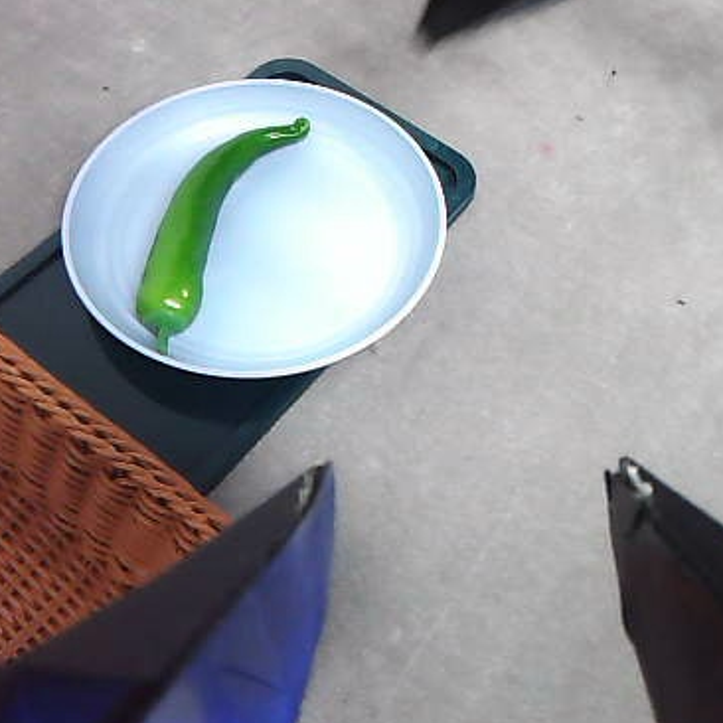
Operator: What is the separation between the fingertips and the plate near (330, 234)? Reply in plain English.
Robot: Close to 39.2 cm.
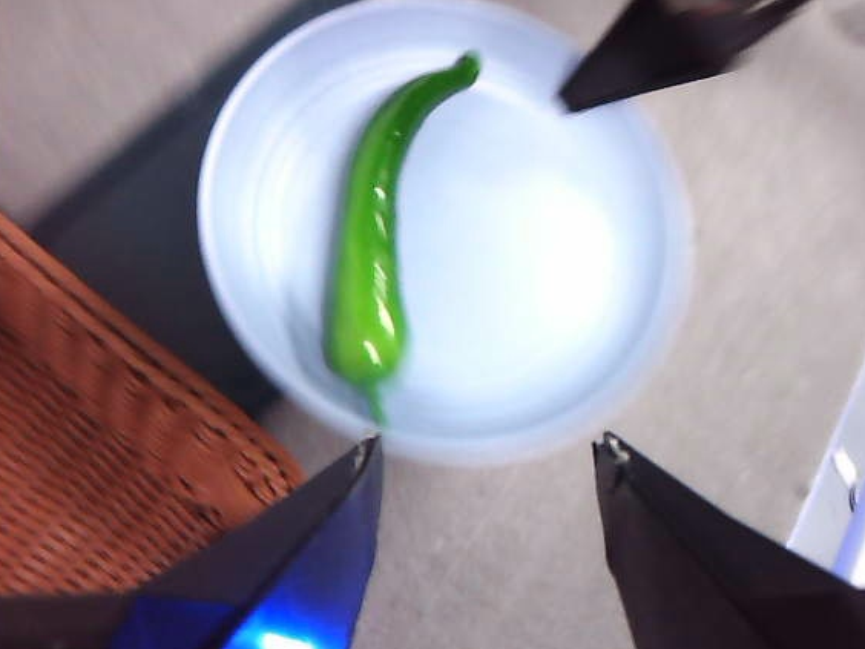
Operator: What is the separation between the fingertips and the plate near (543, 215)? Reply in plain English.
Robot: Close to 24.0 cm.
